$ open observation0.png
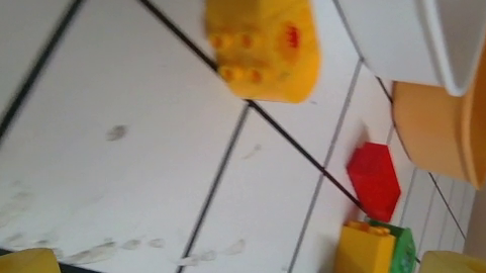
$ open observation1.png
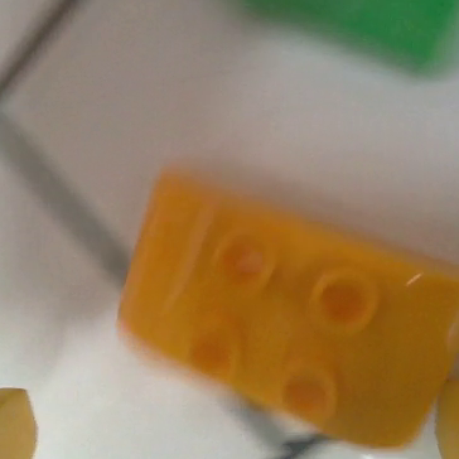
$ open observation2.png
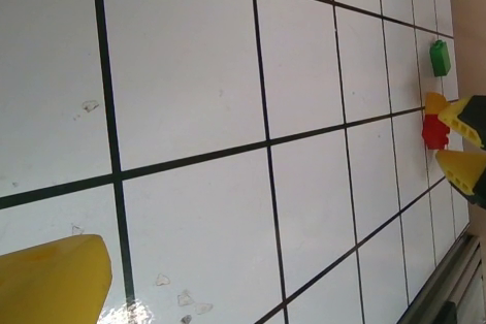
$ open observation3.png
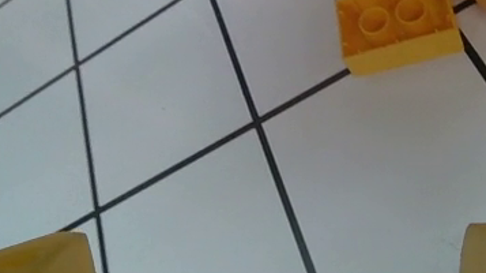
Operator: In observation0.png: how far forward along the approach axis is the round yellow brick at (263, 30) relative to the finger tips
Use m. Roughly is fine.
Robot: Approximately 0.09 meters.
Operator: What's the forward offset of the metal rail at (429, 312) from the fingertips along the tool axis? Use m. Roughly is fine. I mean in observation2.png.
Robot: 0.24 meters more.
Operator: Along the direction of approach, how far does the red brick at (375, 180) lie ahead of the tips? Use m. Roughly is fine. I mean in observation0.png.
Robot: Something like 0.18 meters.
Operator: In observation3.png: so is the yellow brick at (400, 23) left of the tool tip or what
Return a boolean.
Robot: False
